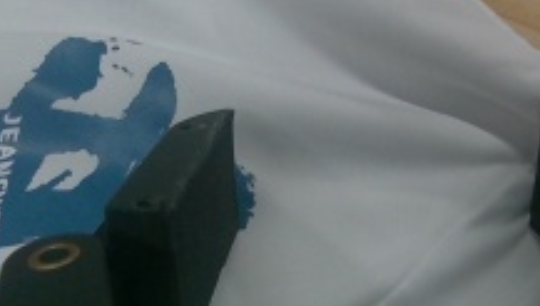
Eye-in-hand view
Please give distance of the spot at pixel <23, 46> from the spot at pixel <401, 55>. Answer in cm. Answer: 8.0 centimetres
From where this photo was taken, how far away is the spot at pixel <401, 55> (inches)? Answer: 4.0 inches
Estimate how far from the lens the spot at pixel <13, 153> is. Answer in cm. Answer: 10.6 centimetres
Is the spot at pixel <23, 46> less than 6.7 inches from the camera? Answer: yes
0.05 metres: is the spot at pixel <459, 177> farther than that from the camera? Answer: yes
